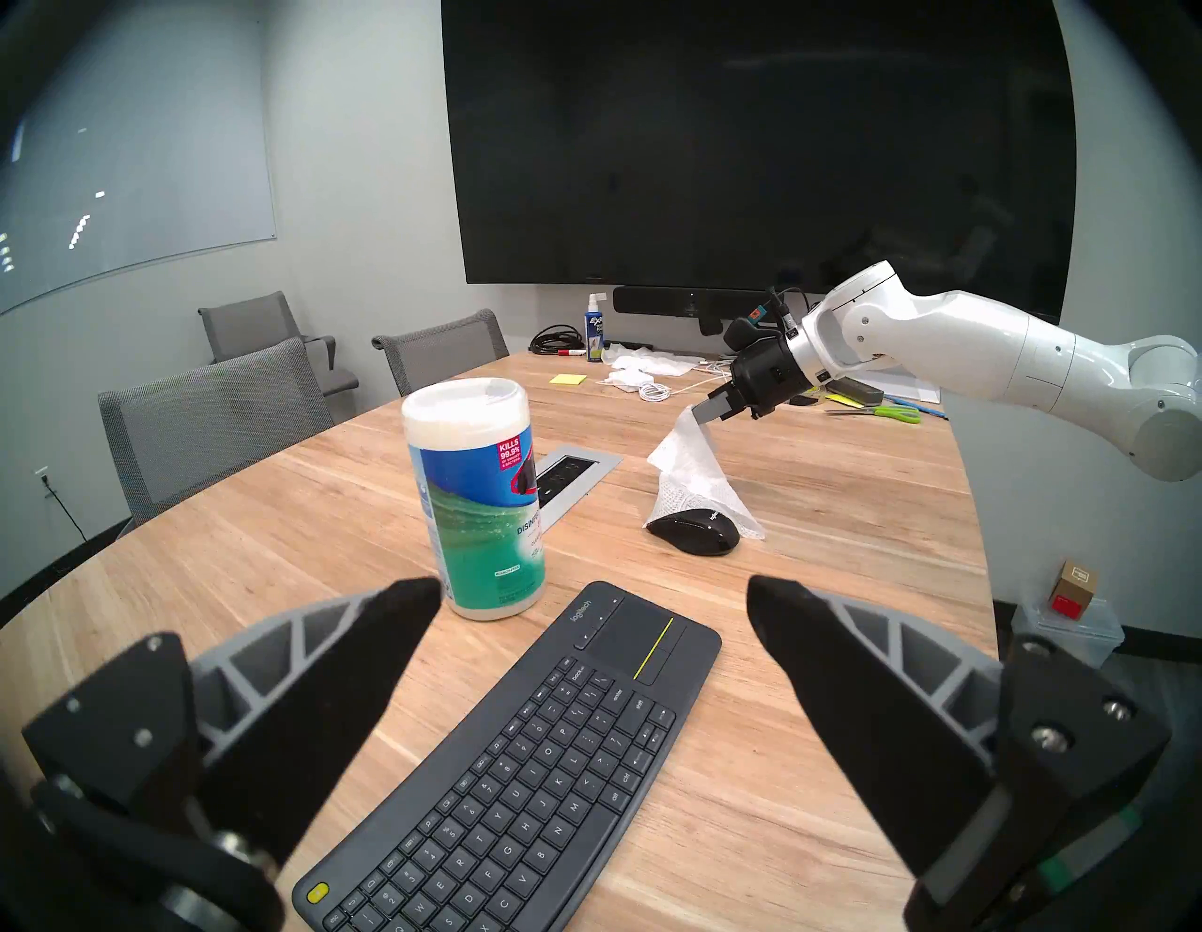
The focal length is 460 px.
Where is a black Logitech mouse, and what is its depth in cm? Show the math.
Location: (703, 532)
Edge pixels: (651, 532), (738, 532)
Span in the image = 738 - 651 = 87 px
True span ≈ 10.1 cm
Depth = focal length × true span / span in the image = 460 × 10.1 / 87 = 53.4 cm
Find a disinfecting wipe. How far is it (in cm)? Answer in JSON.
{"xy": [465, 425], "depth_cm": 34.6}
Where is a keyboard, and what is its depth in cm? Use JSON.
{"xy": [494, 839], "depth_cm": 24.6}
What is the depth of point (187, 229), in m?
1.759
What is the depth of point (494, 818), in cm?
25.7
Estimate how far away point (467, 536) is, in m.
0.386
